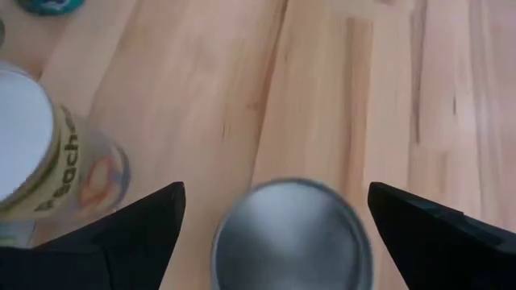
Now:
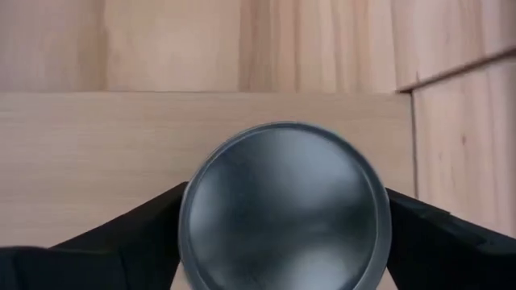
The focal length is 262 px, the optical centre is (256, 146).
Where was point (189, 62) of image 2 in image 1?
out of view
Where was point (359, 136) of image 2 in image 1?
out of view
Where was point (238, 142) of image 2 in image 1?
moved
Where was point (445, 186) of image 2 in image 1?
out of view
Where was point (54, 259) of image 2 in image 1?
on the gripper
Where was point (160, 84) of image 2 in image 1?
out of view
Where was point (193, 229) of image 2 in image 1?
moved
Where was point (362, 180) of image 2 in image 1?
moved
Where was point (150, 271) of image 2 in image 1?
on the gripper
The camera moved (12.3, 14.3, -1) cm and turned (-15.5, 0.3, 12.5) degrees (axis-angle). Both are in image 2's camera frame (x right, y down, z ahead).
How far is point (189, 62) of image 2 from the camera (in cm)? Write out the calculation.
Same point in image 1: out of view, so can't triangulate
Depth by eye ≈ 22.2 cm
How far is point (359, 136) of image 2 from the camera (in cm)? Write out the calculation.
Same point in image 1: out of view, so can't triangulate
Depth by eye ≈ 18.6 cm
